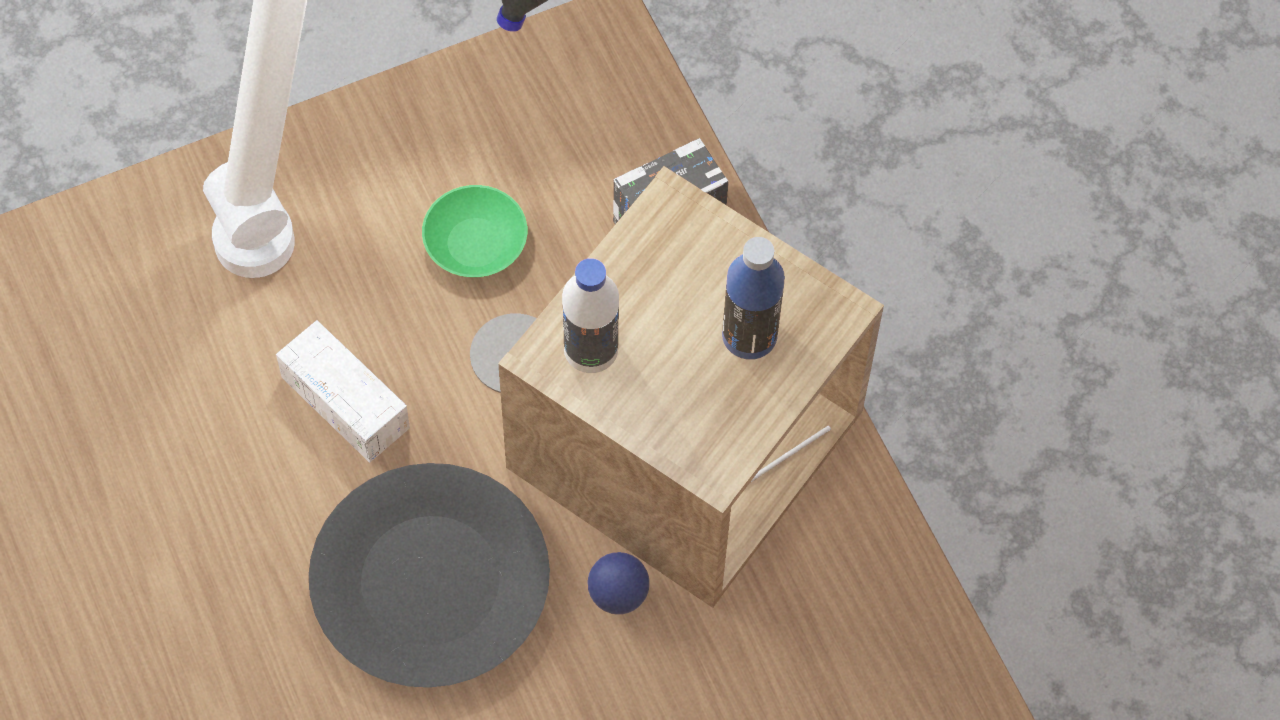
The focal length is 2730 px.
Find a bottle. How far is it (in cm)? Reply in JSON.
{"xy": [590, 318], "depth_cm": 267.8}
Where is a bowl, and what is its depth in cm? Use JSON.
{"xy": [474, 231], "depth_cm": 314.9}
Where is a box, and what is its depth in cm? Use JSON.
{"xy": [343, 391], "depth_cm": 299.4}
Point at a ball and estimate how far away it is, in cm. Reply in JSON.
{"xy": [618, 583], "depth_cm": 289.3}
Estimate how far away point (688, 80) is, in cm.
420.3
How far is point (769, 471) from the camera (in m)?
3.006
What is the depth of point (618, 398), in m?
2.772
